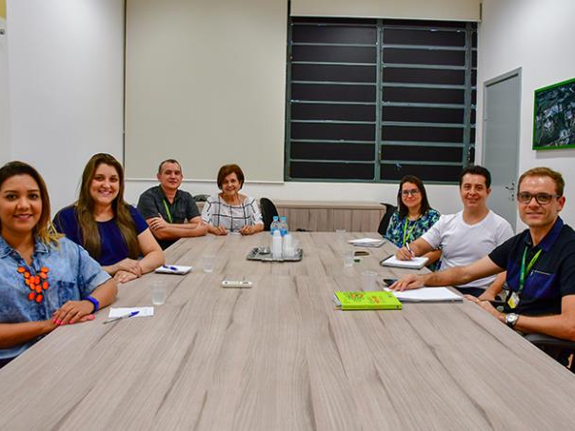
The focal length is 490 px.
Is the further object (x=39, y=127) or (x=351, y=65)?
(x=351, y=65)

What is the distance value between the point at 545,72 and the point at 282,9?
3046 millimetres

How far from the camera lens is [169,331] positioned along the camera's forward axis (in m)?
1.69

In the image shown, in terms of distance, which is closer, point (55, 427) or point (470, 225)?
point (55, 427)

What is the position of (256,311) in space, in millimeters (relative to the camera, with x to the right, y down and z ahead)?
(-123, 382, 1943)

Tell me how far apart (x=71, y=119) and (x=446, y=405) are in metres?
4.35

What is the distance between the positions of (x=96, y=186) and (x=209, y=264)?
2.65 feet

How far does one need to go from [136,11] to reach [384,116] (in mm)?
3322

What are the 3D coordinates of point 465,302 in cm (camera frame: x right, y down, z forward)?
(78, 38, 216)

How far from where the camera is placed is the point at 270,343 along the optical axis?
5.20 ft

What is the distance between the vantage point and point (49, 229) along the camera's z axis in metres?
2.02

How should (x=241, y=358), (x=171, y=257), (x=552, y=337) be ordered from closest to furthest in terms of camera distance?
1. (x=241, y=358)
2. (x=552, y=337)
3. (x=171, y=257)

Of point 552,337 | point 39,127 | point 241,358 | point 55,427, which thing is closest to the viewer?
point 55,427

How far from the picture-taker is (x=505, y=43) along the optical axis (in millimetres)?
5484

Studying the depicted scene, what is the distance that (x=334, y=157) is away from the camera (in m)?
6.30

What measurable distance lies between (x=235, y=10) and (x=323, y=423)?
573 cm

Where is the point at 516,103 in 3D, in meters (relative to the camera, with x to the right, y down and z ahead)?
(2.39, -1.17, 5.18)

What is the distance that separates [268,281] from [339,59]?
445 cm

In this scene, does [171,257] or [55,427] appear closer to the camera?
[55,427]

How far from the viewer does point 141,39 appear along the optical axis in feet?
19.5

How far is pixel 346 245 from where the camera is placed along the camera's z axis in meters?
3.64

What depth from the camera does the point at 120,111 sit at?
19.4 feet

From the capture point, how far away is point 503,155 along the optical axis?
18.0 ft
